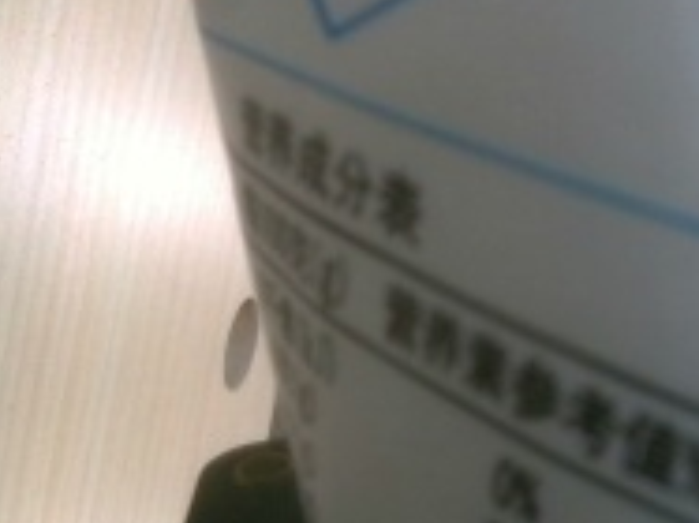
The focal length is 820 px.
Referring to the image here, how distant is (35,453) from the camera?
25.6 cm

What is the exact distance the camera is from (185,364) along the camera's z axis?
36.0 cm

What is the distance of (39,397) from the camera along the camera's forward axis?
0.831ft

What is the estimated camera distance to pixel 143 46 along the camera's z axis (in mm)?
272

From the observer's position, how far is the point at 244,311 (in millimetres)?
425

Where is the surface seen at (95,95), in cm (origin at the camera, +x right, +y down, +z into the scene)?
(-7.1, -4.8, 25.1)

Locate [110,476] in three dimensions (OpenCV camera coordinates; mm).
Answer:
(-84, 78, 309)

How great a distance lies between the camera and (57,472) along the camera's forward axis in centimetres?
27.1

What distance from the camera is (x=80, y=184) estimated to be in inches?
9.89

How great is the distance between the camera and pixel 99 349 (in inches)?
11.11

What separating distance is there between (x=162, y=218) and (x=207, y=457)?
0.499 ft

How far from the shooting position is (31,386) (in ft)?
0.812

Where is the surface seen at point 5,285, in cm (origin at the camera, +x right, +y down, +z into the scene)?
(-8.7, 0.6, 22.7)

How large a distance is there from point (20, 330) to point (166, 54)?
10.6cm
